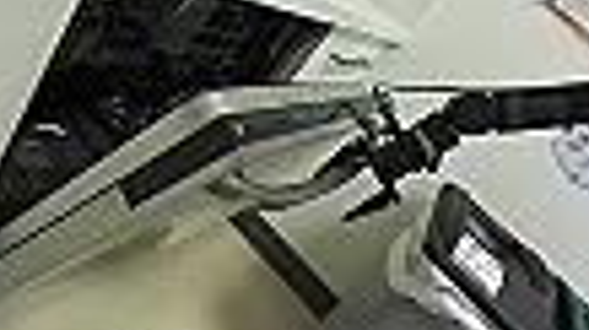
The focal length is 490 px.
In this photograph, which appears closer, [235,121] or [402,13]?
[235,121]

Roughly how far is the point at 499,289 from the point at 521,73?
2.224 ft

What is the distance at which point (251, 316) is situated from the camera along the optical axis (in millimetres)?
1499

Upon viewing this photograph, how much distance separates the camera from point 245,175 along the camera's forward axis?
19.01 inches

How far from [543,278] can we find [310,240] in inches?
30.35

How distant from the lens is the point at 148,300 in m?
1.29

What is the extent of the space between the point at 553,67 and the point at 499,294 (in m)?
0.70

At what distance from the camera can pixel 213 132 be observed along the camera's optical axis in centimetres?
44.8

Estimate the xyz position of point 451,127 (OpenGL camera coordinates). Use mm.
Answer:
(231, 57, -743)

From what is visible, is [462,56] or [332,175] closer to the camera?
[332,175]

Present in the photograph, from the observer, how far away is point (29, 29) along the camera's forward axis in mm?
449

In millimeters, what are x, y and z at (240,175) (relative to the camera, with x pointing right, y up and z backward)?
(-53, -10, -479)

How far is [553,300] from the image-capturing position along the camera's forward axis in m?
1.06

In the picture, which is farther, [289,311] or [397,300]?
[289,311]

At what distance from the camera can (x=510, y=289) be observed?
0.96 metres

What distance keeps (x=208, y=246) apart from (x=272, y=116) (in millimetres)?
1203

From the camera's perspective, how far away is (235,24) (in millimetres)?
957
